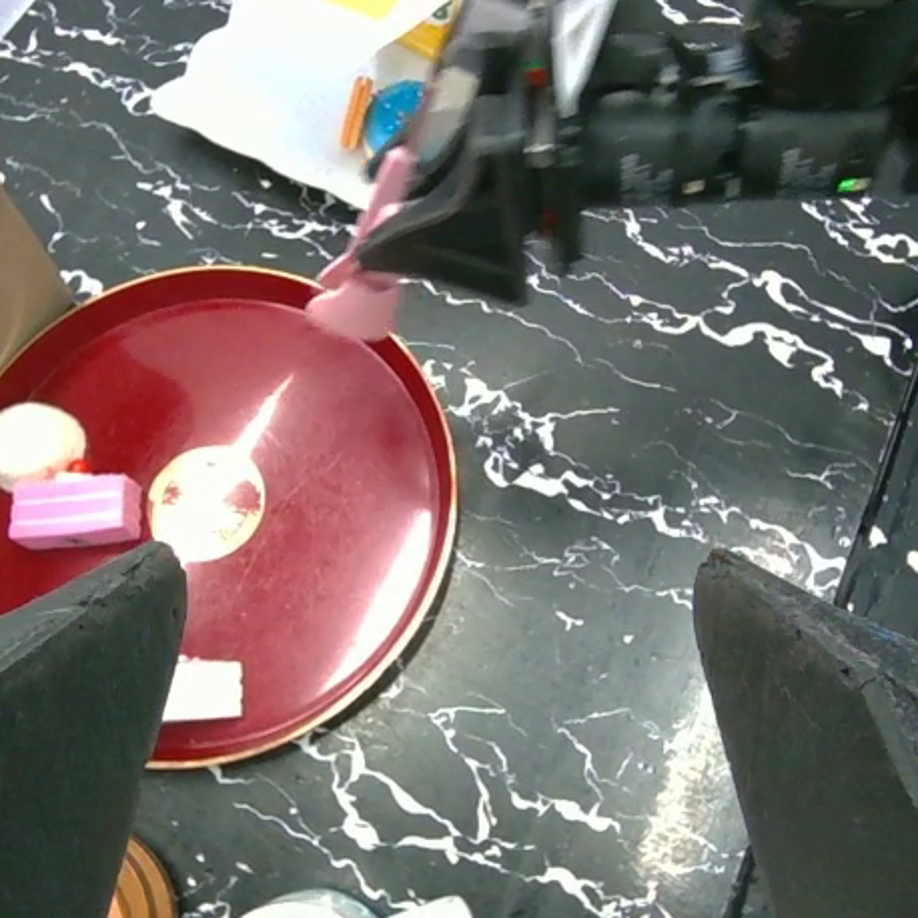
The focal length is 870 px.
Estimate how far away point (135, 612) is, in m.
0.126
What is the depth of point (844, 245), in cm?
57.7
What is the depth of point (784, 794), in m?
0.109
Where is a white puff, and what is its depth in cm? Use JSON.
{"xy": [37, 437], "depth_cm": 50.7}
